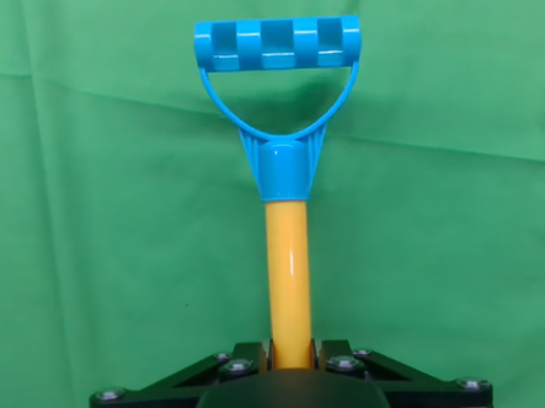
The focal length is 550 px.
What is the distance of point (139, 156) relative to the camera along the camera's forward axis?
30.8cm

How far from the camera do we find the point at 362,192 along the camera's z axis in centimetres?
29.1

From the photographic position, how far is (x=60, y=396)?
301 millimetres

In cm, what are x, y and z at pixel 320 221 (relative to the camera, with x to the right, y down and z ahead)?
(2.5, 0.9, 29.2)

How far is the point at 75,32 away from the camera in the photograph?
0.318 metres

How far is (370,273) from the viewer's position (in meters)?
0.287

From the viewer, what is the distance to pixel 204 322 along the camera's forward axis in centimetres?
29.5

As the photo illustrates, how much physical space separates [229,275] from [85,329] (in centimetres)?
8.2

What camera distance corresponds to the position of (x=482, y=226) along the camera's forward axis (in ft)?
0.925

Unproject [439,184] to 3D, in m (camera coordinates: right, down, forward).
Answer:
(0.088, -0.010, 0.287)

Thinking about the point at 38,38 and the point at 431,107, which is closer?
the point at 431,107

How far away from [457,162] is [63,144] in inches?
8.41

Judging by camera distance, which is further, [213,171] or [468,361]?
[213,171]

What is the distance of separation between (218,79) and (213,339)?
0.140 metres

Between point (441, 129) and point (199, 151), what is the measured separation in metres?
0.130

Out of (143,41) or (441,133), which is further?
(143,41)

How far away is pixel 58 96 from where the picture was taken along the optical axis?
31.6cm

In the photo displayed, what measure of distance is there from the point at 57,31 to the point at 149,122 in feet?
0.248

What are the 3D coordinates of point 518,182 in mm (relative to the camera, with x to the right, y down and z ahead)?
(127, -11, 282)

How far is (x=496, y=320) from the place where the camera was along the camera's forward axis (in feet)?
0.908

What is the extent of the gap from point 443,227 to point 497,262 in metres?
0.032
